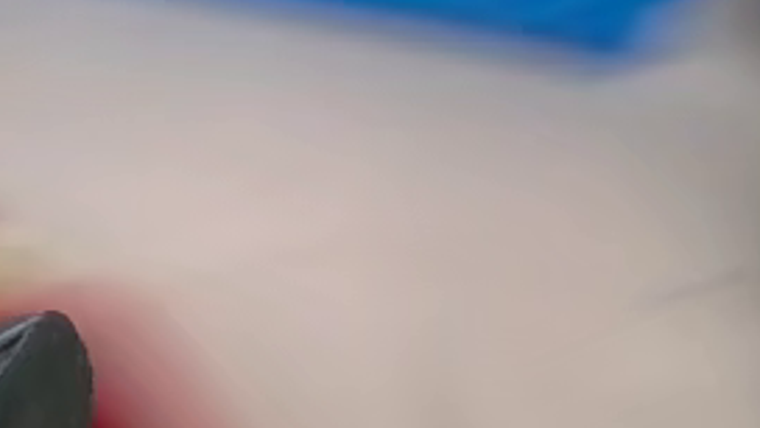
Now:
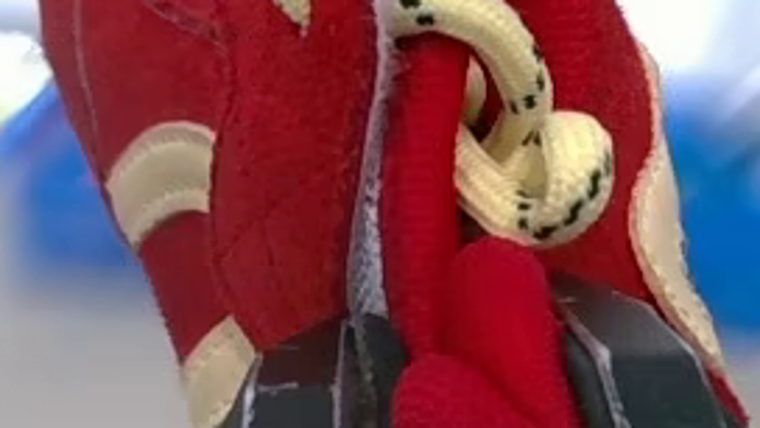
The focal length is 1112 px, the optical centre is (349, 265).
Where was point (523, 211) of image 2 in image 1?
moved
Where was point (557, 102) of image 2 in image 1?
moved
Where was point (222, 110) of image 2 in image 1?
moved
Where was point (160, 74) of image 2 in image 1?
moved
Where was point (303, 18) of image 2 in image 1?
moved
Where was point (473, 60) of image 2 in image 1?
moved
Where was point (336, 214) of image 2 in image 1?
moved
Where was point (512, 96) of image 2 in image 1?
moved
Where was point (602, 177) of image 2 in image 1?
moved
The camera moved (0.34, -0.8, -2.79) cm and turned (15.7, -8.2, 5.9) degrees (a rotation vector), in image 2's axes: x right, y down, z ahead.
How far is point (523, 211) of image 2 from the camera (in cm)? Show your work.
Match in image 1: it moved, so can't triangulate
Depth by eye ≈ 8.8 cm
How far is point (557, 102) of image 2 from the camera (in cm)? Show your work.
Match in image 1: it moved, so can't triangulate
Depth by eye ≈ 9.2 cm
